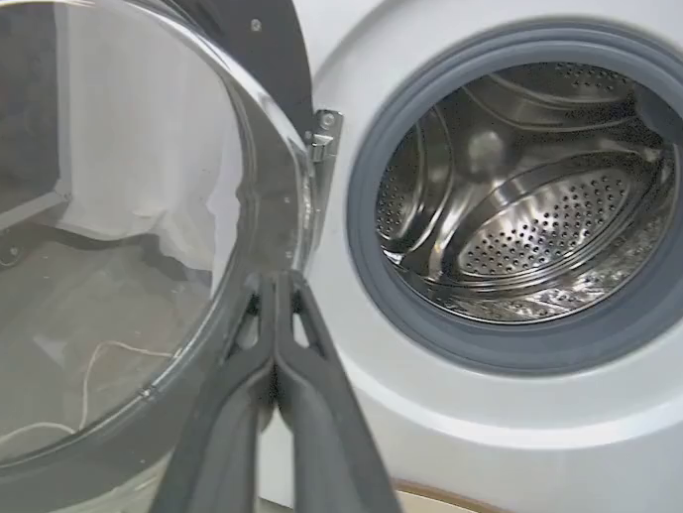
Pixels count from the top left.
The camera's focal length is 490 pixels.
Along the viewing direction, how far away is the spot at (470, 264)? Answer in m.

0.887 m

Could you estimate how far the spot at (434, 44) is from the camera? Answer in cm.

43.2 cm

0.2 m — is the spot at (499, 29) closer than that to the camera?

No

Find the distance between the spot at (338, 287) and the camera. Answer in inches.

21.0 in

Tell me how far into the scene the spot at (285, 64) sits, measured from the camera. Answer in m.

0.352 m

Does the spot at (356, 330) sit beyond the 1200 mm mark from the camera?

No

